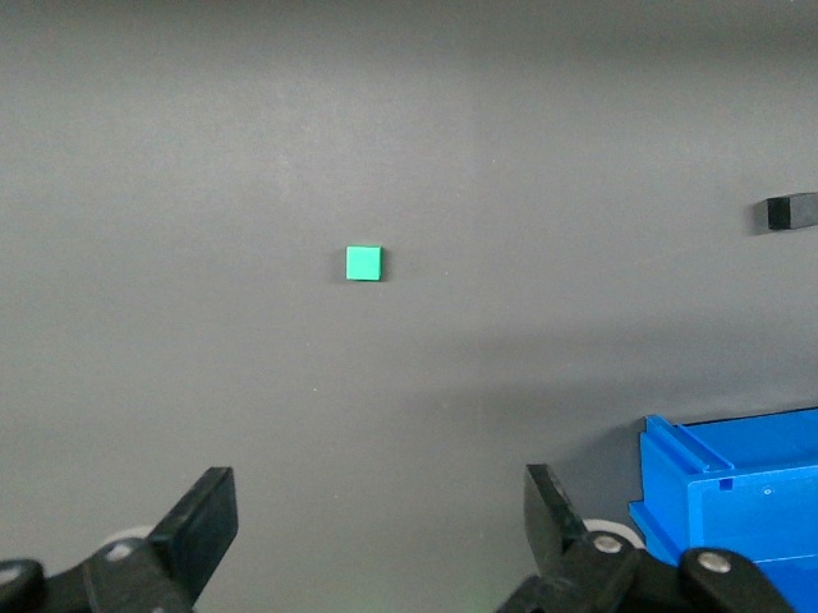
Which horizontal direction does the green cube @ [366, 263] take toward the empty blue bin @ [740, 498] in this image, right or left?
right
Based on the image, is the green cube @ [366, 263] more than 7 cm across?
No.
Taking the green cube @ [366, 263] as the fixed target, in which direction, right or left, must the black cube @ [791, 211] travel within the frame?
left
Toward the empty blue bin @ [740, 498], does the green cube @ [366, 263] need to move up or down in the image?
down
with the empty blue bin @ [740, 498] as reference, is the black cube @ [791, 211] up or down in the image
up
